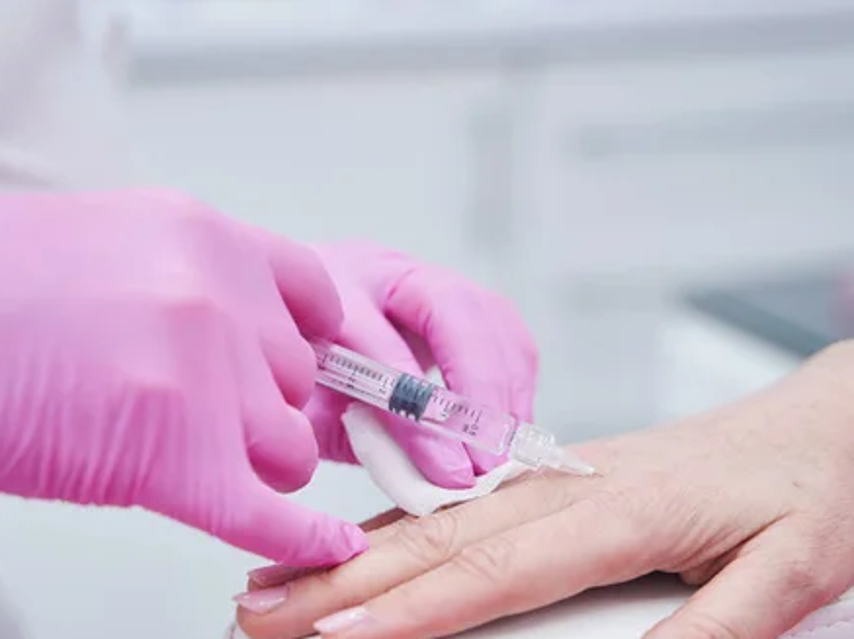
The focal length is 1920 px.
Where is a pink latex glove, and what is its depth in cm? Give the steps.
Pixel: (450, 344)
Edge pixels: (346, 245), (501, 462)
Size in the image = sqrt((501 - 346)^2 + (462 - 245)^2) = 267 px
Actual size: about 7.3 cm
Depth = focal length * actual size / size in the image = 1920 * 7.3 / 267 = 52.5 cm
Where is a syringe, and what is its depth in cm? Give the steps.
Pixel: (440, 409)
Edge pixels: (317, 358), (593, 471)
Size in the image = sqrt((593 - 317)^2 + (471 - 358)^2) = 298 px
Actual size: about 7.5 cm
Depth = focal length * actual size / size in the image = 1920 * 7.5 / 298 = 48.3 cm
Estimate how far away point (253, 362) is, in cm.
44.2
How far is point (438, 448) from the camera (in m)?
0.487
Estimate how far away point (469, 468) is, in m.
0.489
